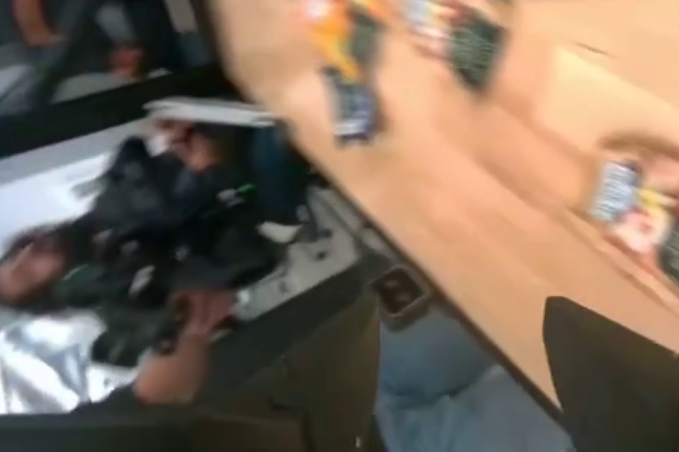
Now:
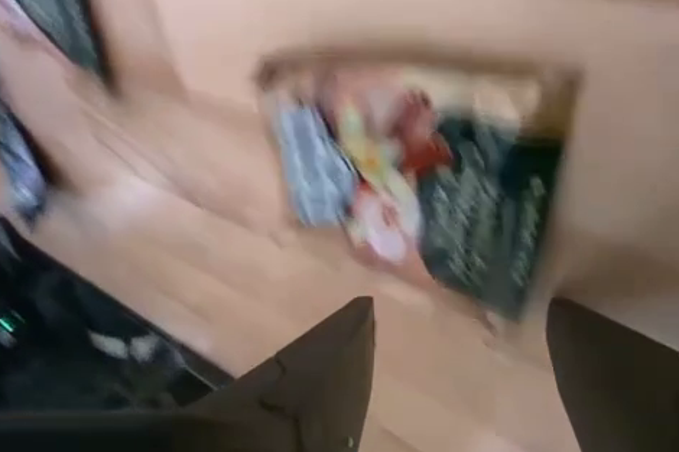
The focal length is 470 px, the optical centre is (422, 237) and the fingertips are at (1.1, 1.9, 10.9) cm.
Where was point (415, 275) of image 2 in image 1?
[646, 260]
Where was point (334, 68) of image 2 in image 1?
[655, 157]
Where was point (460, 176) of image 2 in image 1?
out of view
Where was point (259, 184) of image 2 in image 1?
[557, 184]
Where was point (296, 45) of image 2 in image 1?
[635, 136]
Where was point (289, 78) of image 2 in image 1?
[626, 152]
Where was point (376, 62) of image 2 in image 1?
out of view
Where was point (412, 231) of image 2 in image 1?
[656, 240]
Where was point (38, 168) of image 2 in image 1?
[371, 117]
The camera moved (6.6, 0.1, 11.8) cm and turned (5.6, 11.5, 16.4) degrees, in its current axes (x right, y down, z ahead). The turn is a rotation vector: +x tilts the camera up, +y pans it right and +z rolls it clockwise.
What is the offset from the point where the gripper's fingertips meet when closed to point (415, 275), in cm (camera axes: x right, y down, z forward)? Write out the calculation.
Same point in image 1: (646, 260)
Lens distortion: small
Without the rotation = (646, 260) rotated by (-5.6, -11.5, -16.4) degrees = (545, 255)
Disparity in x = 545 - 415 = 130 px
Pixels from centre = 545 - 422 = 123 px
Depth = (focal length * move right - pixels from centre * move ahead) / disparity = (470 * 6.6 - 123 * 11.8) / 130 = (3102 - 1451.4) / 130 = 1650.6 / 130 = 12.7 cm
Right of the camera = (x - centre x) * depth / focal length = (415 - 422) * 12.7 / 470 = -0.2 cm
Down from the camera = (y - centre y) * depth / focal length = (275 - 237) * 12.7 / 470 = 1.0 cm
Offset = (right, down, depth) - fingertips = (-0.2, 1.0, 12.7) - (1.1, 1.9, 10.9) = (-1.3, -0.9, 1.8) cm
Between the fingers? no
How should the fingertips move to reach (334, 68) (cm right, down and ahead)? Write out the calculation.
Same point in image 1: (655, 157)
Lens distortion: small
Without the rotation = (655, 157) rotated by (-5.6, -11.5, -16.4) degrees = (523, 163)
Disparity in x = 523 - 334 = 189 px
Pixels from centre = 523 - 422 = 101 px
Depth = (focal length * move right - pixels from centre * move ahead) / disparity = (470 * 6.6 - 101 * 11.8) / 189 = (3102 - 1191.8) / 189 = 1910.2 / 189 = 10.1 cm
Right of the camera = (x - centre x) * depth / focal length = (334 - 422) * 10.1 / 470 = -1.9 cm
Down from the camera = (y - centre y) * depth / focal length = (68 - 237) * 10.1 / 470 = -3.6 cm
Offset = (right, down, depth) - fingertips = (-1.9, -3.6, 10.1) - (1.1, 1.9, 10.9) = (-3.0, -5.5, -0.8) cm
Between the fingers? no
